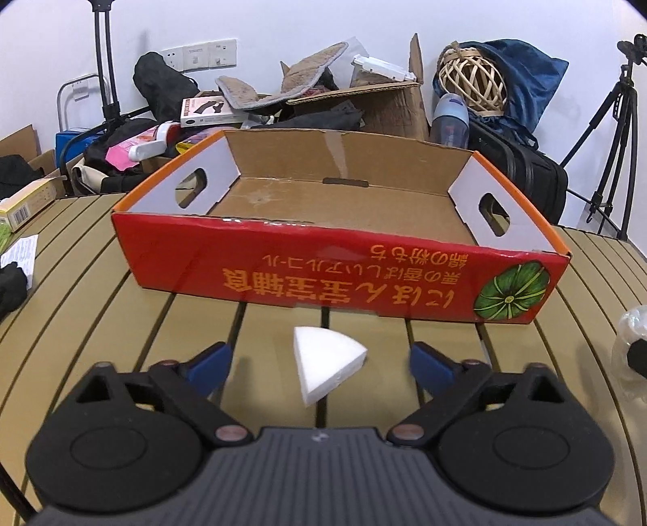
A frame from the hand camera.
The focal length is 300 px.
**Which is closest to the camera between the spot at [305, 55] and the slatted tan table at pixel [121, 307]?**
the slatted tan table at pixel [121, 307]

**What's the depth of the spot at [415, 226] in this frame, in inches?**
around 12.3 inches

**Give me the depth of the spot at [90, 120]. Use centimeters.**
around 77.5 centimeters

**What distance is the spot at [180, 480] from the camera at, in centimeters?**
around 4.1 centimeters

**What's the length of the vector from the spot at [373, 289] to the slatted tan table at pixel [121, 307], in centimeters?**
around 19.6 centimeters

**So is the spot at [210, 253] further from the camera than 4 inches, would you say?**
yes

